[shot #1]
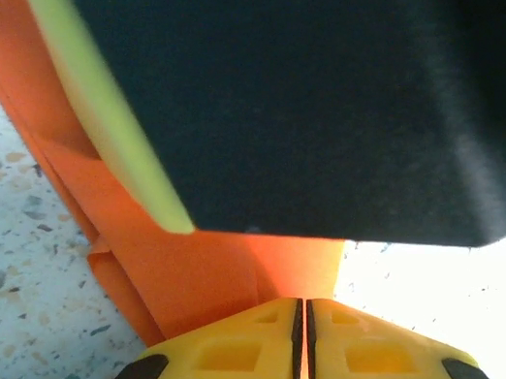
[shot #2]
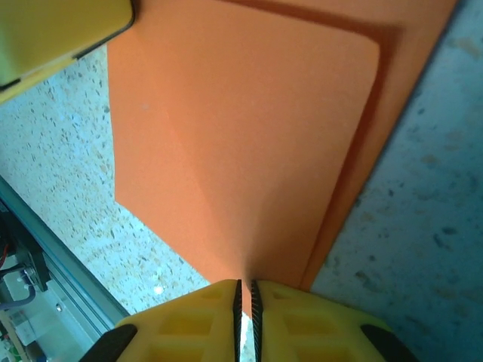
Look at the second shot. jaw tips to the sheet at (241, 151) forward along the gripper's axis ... 0.7 centimetres.
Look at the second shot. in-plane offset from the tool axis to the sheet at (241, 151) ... 0.2 centimetres left, 4.5 centimetres up.
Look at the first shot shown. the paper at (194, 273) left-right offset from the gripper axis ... 2.5 centimetres left.
